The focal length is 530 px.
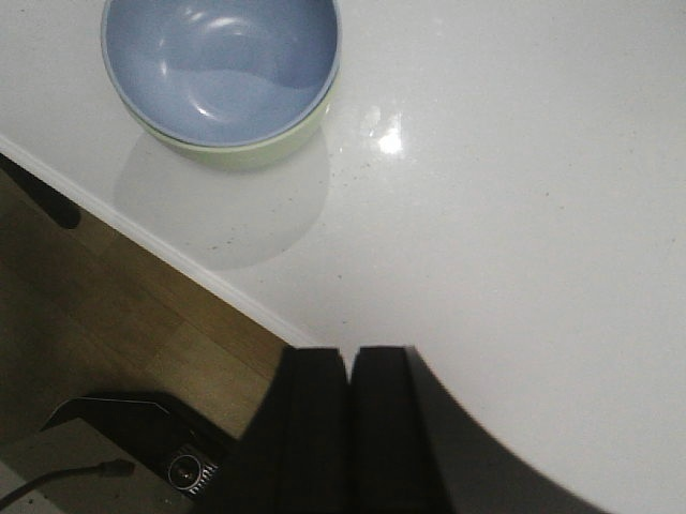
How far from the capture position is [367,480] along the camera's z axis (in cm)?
7.7

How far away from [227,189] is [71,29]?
0.178 m

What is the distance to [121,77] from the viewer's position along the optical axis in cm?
29.4

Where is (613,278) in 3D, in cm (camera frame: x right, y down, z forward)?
(16.8, 2.1, 32.5)

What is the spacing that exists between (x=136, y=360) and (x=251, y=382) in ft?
0.801

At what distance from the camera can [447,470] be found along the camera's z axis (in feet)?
0.244

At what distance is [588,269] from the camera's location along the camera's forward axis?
1.074 feet

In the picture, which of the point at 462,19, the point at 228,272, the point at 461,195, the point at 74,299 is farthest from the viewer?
the point at 74,299

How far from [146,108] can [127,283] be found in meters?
0.942

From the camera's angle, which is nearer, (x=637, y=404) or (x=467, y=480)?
(x=467, y=480)

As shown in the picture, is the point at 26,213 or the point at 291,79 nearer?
the point at 291,79

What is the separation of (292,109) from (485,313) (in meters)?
0.178

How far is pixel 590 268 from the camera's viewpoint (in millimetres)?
328

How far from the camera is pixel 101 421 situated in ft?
3.026

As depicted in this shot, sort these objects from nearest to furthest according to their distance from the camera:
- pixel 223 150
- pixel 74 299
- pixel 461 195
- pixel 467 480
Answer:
pixel 467 480 → pixel 223 150 → pixel 461 195 → pixel 74 299

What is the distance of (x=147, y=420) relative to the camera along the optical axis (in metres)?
0.951

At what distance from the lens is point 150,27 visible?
33.0cm

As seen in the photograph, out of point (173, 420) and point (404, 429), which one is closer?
point (404, 429)

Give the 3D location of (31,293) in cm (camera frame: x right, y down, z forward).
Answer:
(-66.5, 10.7, 115.1)

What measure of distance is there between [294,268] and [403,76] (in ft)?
0.537

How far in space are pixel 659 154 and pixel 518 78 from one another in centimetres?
10.8

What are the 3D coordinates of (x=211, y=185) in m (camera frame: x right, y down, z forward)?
(-0.083, -0.038, 0.343)

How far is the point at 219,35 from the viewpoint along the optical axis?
36.1 centimetres
